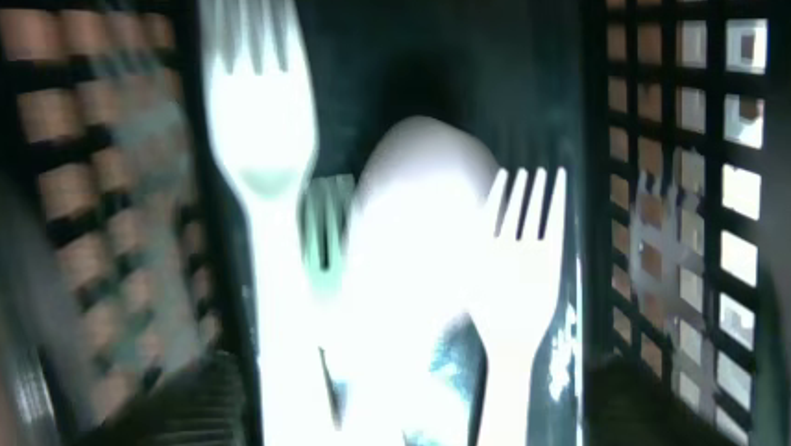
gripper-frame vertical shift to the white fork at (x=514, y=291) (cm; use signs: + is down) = 3
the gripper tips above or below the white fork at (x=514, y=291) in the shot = below
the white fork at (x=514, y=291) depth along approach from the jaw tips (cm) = 7
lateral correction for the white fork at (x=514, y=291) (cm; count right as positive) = 3
